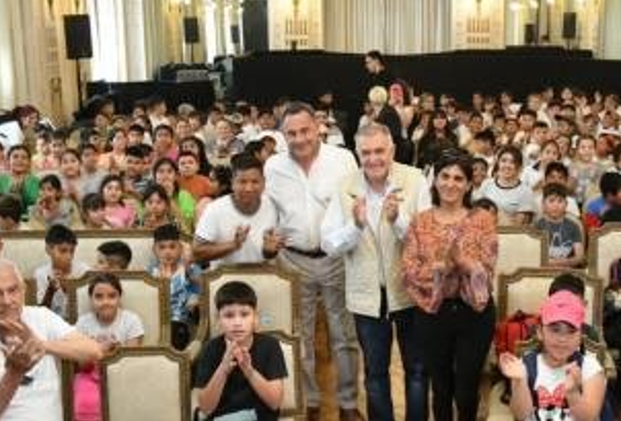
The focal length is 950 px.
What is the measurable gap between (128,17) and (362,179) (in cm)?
1393

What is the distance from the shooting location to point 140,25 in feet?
57.8

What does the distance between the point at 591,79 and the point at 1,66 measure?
8.68 m

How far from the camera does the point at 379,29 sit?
17.9 meters

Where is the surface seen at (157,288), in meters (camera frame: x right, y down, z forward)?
(-0.74, 0.38, 4.70)

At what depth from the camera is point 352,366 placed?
16.5ft

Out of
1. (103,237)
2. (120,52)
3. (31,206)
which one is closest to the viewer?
(103,237)

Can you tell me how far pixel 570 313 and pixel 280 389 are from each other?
1.17 metres

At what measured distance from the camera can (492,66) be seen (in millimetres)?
14891

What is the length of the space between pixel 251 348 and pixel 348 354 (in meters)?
1.27

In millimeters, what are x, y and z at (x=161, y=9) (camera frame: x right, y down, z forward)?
(-2907, -3955, 19220)

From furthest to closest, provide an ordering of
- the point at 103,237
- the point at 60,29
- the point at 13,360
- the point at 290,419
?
1. the point at 60,29
2. the point at 103,237
3. the point at 290,419
4. the point at 13,360

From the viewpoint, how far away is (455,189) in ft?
13.4

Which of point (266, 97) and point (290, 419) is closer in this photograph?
point (290, 419)

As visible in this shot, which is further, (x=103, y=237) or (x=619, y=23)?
(x=619, y=23)

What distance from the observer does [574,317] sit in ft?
10.9

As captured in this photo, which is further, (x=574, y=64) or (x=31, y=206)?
(x=574, y=64)

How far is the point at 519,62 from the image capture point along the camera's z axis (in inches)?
582

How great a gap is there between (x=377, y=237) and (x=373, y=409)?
90 cm

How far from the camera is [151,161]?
7.77 metres

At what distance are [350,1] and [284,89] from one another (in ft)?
12.7

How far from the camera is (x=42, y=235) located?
18.5 feet

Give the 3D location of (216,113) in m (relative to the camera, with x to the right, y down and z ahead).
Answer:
(-1.00, -1.04, 10.43)
